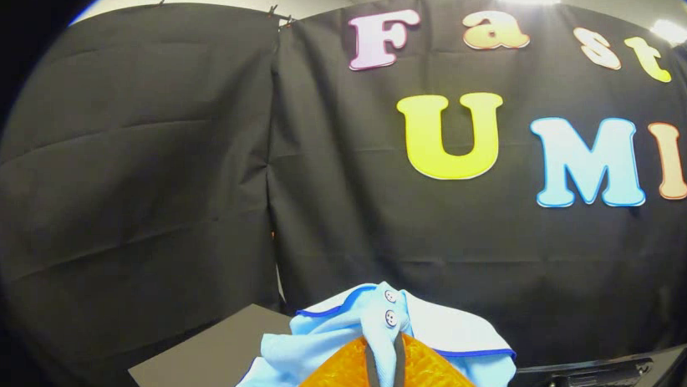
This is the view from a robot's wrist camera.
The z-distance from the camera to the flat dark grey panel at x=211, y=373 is 248 millimetres.
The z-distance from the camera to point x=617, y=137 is 482 millimetres.
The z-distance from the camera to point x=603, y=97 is 503 millimetres.
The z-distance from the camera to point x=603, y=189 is 513 millimetres.
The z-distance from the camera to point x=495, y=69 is 693 millimetres.
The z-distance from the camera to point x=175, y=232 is 701 millimetres.
